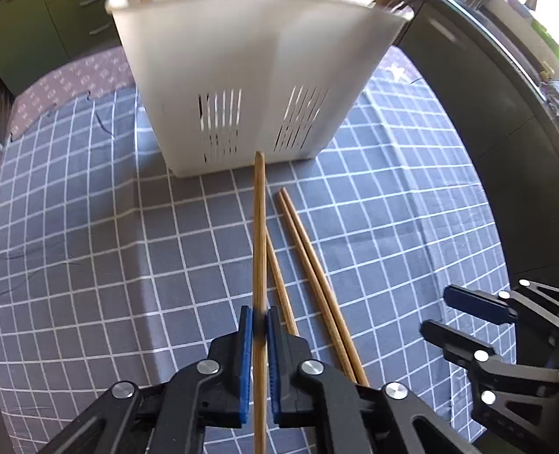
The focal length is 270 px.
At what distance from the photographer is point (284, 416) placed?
6.4cm

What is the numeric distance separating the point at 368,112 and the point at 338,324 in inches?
8.93

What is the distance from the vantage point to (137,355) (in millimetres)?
164

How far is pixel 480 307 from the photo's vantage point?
0.14 m

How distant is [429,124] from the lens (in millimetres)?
299

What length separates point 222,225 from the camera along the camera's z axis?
20.7cm

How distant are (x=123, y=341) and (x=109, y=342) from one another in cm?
1.3

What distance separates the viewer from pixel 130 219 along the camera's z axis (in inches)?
7.64

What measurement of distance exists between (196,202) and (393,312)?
0.621ft

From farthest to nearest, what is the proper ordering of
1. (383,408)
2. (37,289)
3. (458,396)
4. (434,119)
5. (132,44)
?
1. (434,119)
2. (458,396)
3. (37,289)
4. (132,44)
5. (383,408)

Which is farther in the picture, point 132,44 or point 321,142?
point 321,142

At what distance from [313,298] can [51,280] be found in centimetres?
22.2

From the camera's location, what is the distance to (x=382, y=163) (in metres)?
0.26

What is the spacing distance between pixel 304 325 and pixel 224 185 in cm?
12.8

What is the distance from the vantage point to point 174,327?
17.6 centimetres

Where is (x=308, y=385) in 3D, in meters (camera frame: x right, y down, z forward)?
(0.010, 0.047, 0.071)

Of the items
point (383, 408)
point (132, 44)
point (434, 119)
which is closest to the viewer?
point (383, 408)

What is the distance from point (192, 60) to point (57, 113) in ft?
0.81

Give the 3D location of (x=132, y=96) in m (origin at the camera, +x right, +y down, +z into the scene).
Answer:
(-0.150, -0.142, 0.231)

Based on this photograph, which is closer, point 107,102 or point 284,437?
point 284,437

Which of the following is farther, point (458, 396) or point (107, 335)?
point (458, 396)

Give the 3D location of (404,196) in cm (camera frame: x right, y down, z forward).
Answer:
(12.5, -3.3, 24.9)

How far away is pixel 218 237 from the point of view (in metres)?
0.20
